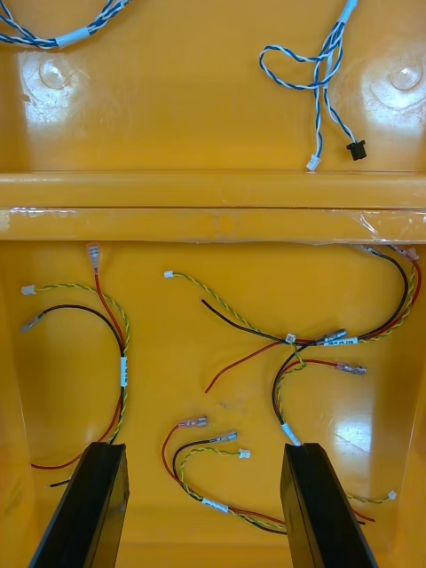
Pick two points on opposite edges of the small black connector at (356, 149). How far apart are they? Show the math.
True span ≈ 1.0 cm
Endpoints: (355, 142), (359, 159)
Span in the image = sqrt((359 - 355)^2 + (159 - 142)^2) = 17 px
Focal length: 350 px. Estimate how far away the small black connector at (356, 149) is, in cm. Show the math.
Depth = focal length * true span / span in the image = 350 * 1.0 / 17 = 20.6 cm
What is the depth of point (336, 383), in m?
0.253
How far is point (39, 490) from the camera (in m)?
0.281
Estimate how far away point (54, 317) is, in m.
0.243
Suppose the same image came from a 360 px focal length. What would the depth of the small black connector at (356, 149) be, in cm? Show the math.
Depth = focal length * true span / span in the image = 360 * 1.0 / 17 = 21.2 cm
